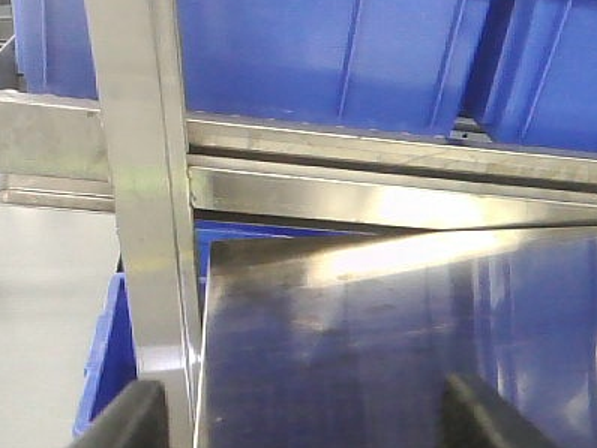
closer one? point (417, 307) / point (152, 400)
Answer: Point (152, 400).
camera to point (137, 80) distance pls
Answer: About 58.9 cm.
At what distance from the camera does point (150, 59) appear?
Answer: About 58.2 cm.
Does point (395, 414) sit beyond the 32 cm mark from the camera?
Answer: Yes.
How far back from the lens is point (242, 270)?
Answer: About 62.6 cm.
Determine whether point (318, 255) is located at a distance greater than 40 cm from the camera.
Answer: Yes.
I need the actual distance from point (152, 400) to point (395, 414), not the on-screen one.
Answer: About 38.0 cm.
